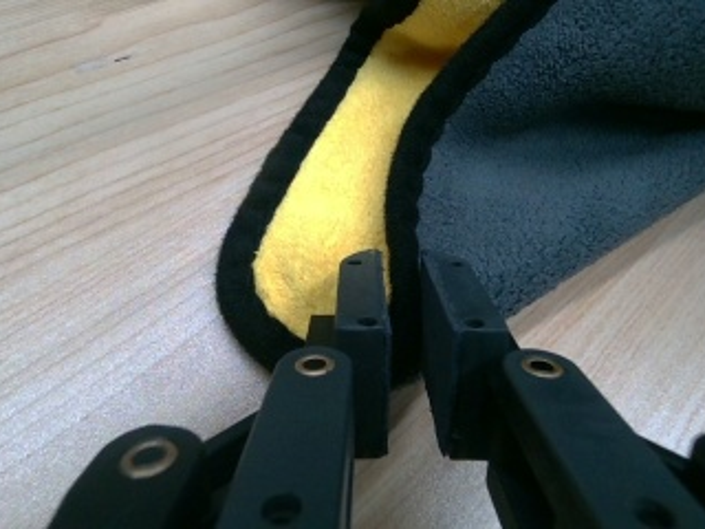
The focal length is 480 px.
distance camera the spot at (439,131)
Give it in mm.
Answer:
128 millimetres
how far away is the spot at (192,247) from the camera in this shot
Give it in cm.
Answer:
12.1 centimetres
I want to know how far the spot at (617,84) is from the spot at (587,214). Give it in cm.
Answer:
4.1 centimetres
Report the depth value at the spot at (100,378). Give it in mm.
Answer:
101 millimetres
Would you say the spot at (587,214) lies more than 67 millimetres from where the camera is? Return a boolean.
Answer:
True
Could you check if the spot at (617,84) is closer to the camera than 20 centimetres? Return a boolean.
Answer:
True
